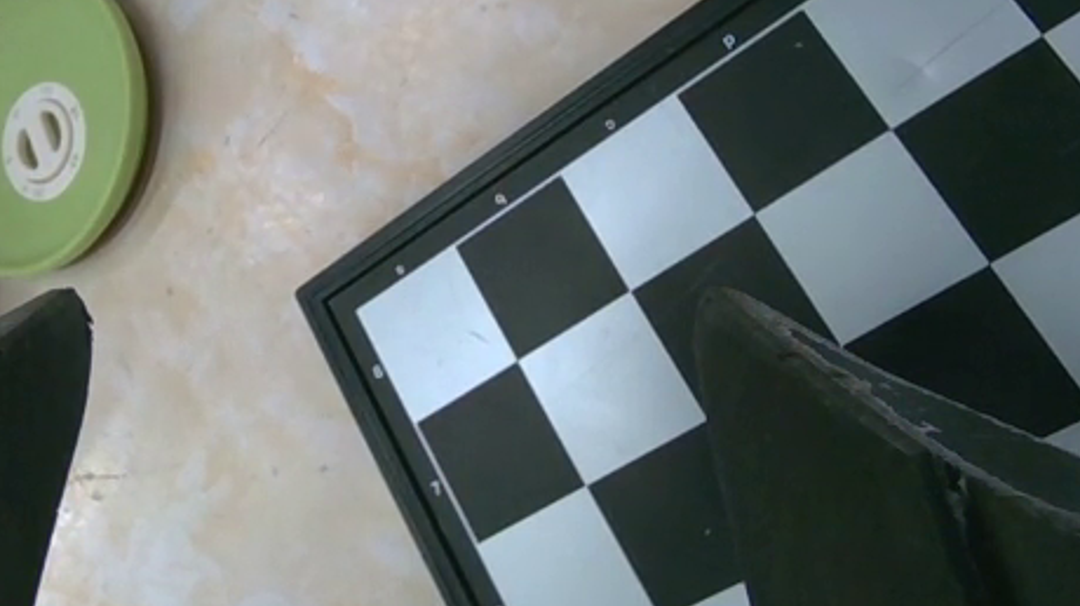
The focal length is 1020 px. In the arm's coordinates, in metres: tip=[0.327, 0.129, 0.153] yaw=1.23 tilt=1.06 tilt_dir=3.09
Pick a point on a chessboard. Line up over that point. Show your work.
Chessboard: pixel (1015, 130)
Going straight down, the gripper lands at: (613, 310)
Gap right in the picture ≈ 0.090 m
Gap up in the picture ≈ 0.038 m
Picture right, in the arm's axes = (cos(yaw), sin(yaw)) = (cos(1.23), sin(1.23)) = (0.334, 0.942)
Picture up, in the arm's axes = (-sin(yaw), cos(yaw)) = (-0.942, 0.334)
Move = gap right × picture right + gap up × picture up = 0.090 × (0.334, 0.942) + 0.038 × (-0.942, 0.334) = (-0.006, 0.097) m
Target = tip + move = (0.327, 0.129) + (-0.006, 0.097) = (0.321, 0.226) m
Distance to move = √((-0.006)² + 0.097²) = 0.097 m
Lined up before moving (within 0.02 m)? 0.097 ≥ 0.02, so no
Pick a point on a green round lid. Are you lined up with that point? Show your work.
Green round lid: pixel (34, 85)
Going straight down, the gripper lands at: (613, 310)
Gap right in the picture ≈ -0.219 m
Gap up in the picture ≈ 0.080 m
Picture right, in the arm's axes = (cos(yaw), sin(yaw)) = (cos(1.23), sin(1.23)) = (0.334, 0.942)
Picture up, in the arm's axes = (-sin(yaw), cos(yaw)) = (-0.942, 0.334)
Move = gap right × picture right + gap up × picture up = -0.219 × (0.334, 0.942) + 0.080 × (-0.942, 0.334) = (-0.149, -0.180) m
Target = tip + move = (0.327, 0.129) + (-0.149, -0.180) = (0.178, -0.051) m
Distance to move = √((-0.149)² + (-0.180)²) = 0.234 m
Lined up (within 0.02 m)? 0.234 ≥ 0.02, so no
